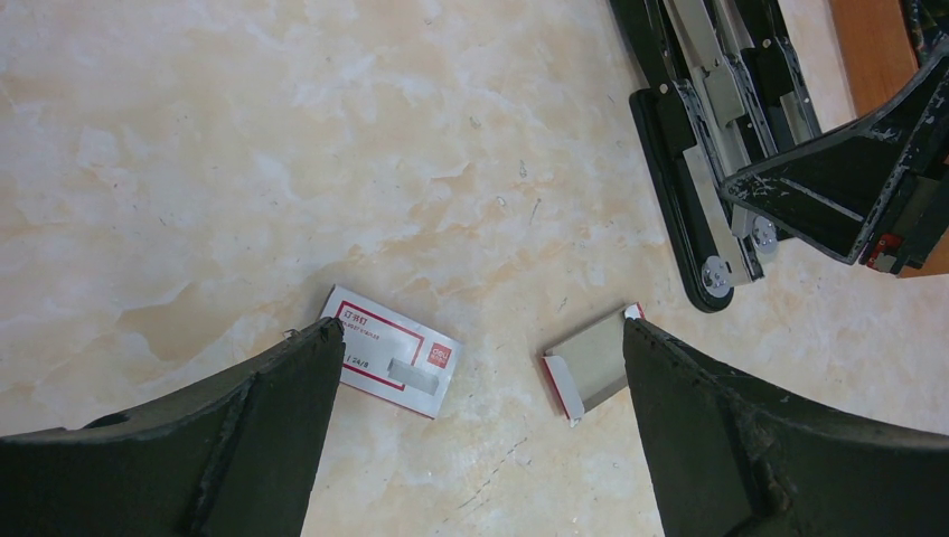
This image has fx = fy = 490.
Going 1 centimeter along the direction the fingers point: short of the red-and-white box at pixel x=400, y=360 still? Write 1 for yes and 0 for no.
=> 1
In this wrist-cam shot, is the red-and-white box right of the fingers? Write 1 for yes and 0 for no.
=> 0
